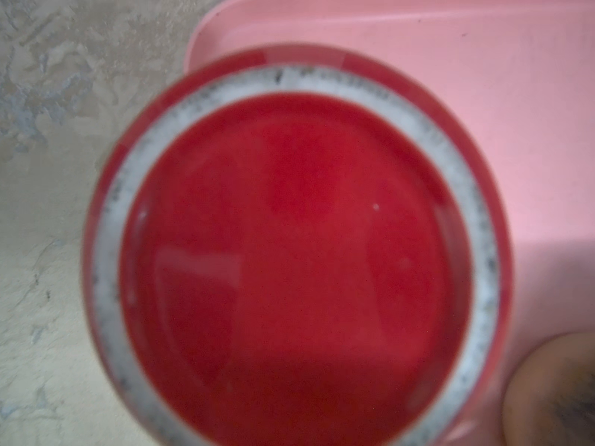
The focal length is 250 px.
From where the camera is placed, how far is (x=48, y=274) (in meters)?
0.138

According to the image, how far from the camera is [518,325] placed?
13.7 centimetres

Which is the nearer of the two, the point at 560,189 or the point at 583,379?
the point at 583,379

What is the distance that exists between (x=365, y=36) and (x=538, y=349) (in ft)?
0.578

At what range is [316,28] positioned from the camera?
0.126 meters

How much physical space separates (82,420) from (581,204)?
0.295 meters

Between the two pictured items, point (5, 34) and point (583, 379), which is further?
point (5, 34)

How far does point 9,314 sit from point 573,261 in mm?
311

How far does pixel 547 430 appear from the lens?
0.110m

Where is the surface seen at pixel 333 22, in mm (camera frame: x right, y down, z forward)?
(18, -96, 126)

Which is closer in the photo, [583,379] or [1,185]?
[583,379]

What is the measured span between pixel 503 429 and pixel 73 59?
298 mm

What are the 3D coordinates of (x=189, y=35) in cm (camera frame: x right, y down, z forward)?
(-5.8, -9.4, 12.9)

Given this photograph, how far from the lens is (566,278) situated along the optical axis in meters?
0.136

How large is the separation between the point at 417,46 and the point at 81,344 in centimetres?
23.9

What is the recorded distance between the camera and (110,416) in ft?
0.473

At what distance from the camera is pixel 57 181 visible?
0.442 feet

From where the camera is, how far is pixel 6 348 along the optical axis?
14.1cm

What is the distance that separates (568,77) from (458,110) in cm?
5.6

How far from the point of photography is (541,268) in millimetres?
135

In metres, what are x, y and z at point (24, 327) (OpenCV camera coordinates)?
(-0.158, 0.057, 0.140)
